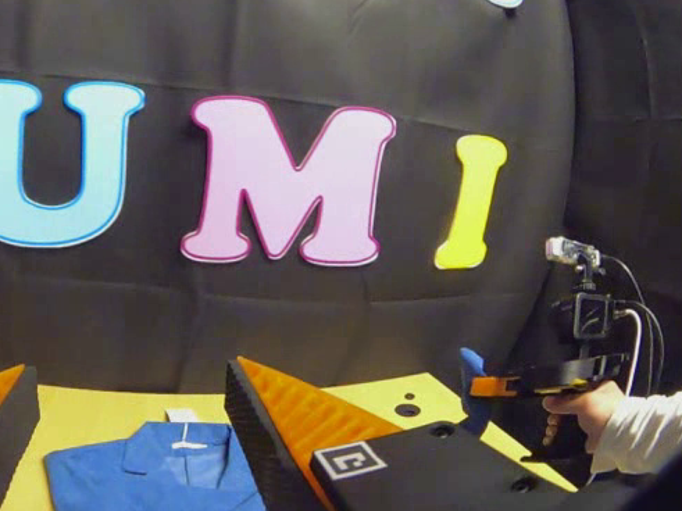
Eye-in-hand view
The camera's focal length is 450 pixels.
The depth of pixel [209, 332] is 78.2cm.
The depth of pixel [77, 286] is 64.4cm.
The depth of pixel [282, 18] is 66.0cm.
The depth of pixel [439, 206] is 90.3cm.
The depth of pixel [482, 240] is 99.0cm.
